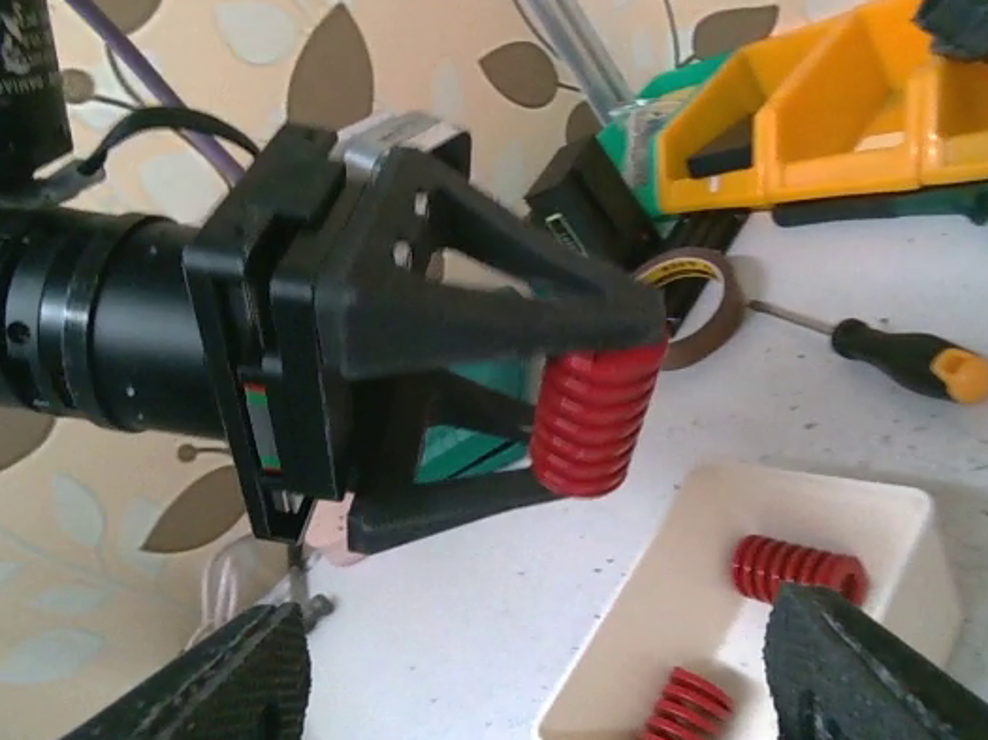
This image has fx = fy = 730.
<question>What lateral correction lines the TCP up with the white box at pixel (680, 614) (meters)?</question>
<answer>right 0.069</answer>
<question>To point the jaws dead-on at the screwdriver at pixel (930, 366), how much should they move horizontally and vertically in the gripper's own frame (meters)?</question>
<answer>right 0.196; down 0.082</answer>
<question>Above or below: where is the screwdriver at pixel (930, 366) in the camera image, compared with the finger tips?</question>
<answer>above</answer>
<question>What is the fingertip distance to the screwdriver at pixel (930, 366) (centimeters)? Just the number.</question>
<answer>33.0</answer>
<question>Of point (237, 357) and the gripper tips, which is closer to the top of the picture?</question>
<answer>point (237, 357)</answer>
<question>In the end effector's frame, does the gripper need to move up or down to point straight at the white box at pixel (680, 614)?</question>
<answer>down</answer>
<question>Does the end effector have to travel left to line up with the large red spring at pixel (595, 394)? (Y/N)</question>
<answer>N</answer>
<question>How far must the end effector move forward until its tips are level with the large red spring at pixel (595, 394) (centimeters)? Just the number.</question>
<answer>8.7</answer>
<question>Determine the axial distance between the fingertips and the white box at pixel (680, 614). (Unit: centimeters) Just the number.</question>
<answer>17.7</answer>
